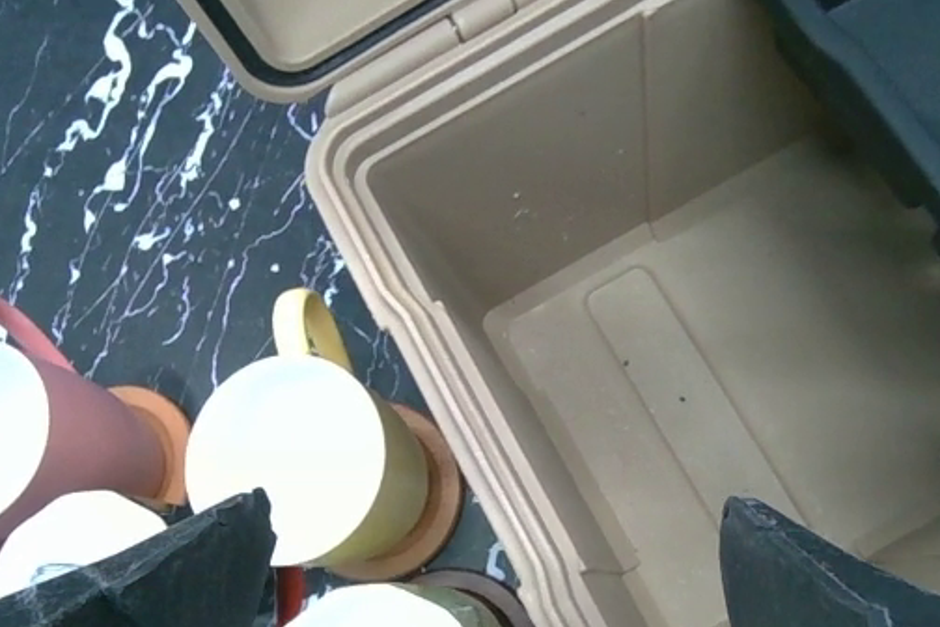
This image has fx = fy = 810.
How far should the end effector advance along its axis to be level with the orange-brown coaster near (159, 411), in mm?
199mm
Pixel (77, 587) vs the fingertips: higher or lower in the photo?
lower
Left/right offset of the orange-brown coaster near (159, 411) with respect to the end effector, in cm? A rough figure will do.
19cm to the left
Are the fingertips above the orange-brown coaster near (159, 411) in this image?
no
